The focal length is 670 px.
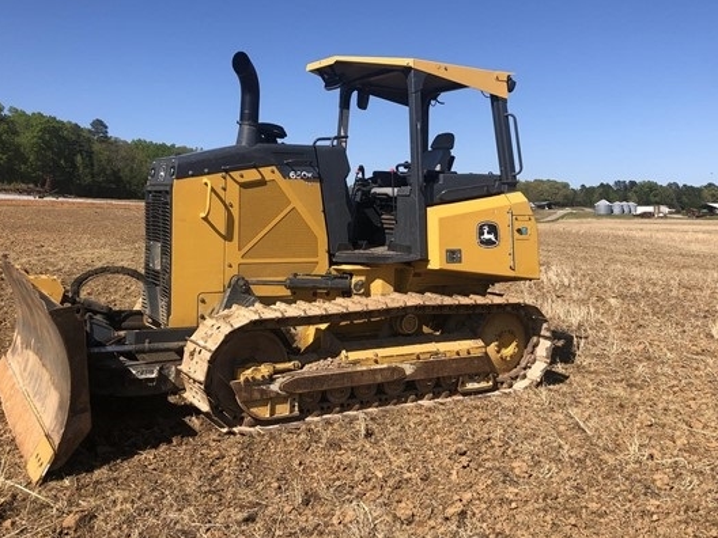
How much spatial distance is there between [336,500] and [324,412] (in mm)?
1595

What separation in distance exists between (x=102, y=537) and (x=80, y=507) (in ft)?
1.46

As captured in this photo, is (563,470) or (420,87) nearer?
(563,470)

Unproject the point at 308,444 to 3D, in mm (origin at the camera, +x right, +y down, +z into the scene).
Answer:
(-409, 1413, 5398)

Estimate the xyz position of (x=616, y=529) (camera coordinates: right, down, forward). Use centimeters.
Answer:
(159, 160, 414)

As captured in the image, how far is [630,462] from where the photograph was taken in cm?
513

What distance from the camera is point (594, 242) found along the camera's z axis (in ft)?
106

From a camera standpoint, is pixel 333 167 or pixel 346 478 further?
pixel 333 167

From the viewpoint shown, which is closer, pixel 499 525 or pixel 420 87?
pixel 499 525

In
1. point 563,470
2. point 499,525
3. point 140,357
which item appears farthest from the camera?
point 140,357

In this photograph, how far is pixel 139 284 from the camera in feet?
42.6

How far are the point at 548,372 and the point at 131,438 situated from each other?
4575 millimetres

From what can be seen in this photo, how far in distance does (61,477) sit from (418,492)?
248cm

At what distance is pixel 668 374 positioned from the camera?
7.68 meters

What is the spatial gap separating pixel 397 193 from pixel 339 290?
1177 mm

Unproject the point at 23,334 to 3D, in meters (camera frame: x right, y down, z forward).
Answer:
(-3.27, 0.64, 6.54)

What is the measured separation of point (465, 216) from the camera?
6788mm

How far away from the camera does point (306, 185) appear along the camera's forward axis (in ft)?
21.6

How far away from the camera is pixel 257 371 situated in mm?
5726

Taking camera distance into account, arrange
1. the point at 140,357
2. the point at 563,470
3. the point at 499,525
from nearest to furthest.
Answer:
1. the point at 499,525
2. the point at 563,470
3. the point at 140,357

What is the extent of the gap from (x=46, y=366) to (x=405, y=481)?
3.16 m

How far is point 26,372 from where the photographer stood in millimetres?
6050

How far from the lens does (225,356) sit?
5.65 metres
